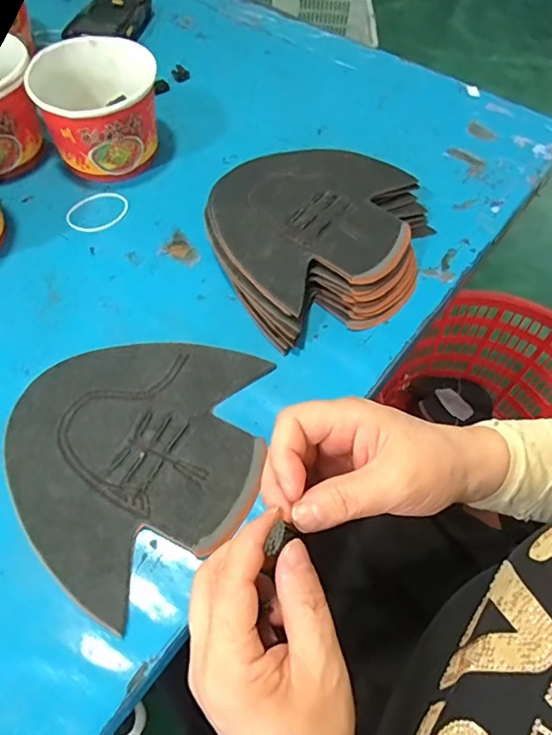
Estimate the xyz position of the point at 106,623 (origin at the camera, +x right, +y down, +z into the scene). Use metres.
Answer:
(-0.098, 0.148, 0.294)

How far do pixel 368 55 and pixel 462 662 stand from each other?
0.714 meters

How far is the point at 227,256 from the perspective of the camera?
1.409 ft

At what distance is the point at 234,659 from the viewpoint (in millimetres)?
213

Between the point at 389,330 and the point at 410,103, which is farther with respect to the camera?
the point at 410,103

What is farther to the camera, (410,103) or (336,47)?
(336,47)

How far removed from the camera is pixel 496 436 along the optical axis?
294 millimetres

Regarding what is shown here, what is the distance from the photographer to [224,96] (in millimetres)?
608

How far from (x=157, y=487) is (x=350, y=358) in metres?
0.178

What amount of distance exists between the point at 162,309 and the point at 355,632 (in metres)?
0.300

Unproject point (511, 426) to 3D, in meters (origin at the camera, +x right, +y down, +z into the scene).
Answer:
(0.140, 0.035, 0.303)

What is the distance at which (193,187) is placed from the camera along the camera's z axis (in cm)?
51.4

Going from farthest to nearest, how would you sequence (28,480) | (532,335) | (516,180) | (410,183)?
(532,335)
(516,180)
(410,183)
(28,480)

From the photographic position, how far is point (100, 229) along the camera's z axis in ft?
1.561

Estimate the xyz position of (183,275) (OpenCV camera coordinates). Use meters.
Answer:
(-0.081, -0.081, 0.449)

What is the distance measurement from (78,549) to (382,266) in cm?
30.6

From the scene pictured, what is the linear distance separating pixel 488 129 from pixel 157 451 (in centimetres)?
52.5

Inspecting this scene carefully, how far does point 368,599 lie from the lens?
423 mm

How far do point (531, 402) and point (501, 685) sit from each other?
115.1 centimetres

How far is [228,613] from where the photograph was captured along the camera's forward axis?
22.0 cm

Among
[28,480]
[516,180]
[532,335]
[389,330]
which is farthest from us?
[532,335]

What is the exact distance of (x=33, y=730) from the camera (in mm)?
276

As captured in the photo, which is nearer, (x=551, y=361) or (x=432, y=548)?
(x=432, y=548)
